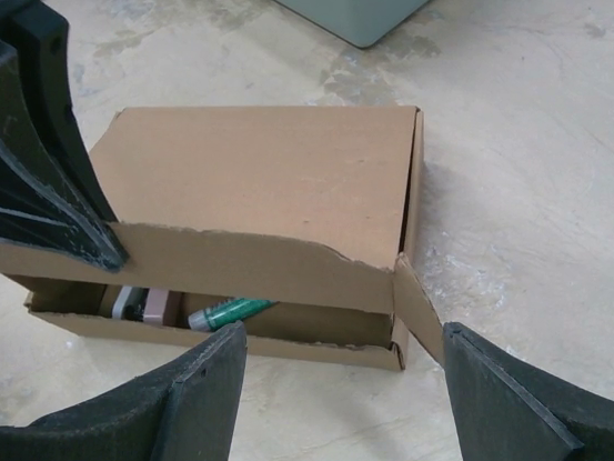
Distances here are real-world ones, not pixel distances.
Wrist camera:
est. distance pixel column 155, row 79 to pixel column 361, row 184 - 33 cm.
camera proximity pixel column 361, row 184 vs pixel column 164, row 408 - Pixel column 164, row 408.
distance from camera to pixel column 393, row 338 - 27 cm.
pixel column 402, row 110 depth value - 34 cm.
pixel column 294, row 144 range from camera - 35 cm.
pixel column 155, row 79 or pixel column 459, row 299 in front - Pixel column 459, row 299.
